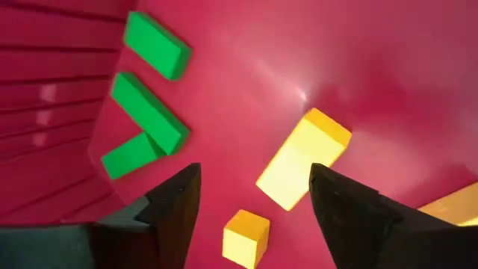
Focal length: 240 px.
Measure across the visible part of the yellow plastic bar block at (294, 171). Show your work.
Physical size ≈ 6.7 cm
Edges: (273, 200), (333, 120)
Size in pixels = √((333 − 273)² + (200 − 120)²) = 100 px
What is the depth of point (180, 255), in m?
0.077
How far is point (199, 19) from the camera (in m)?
0.198
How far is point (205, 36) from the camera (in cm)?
20.0
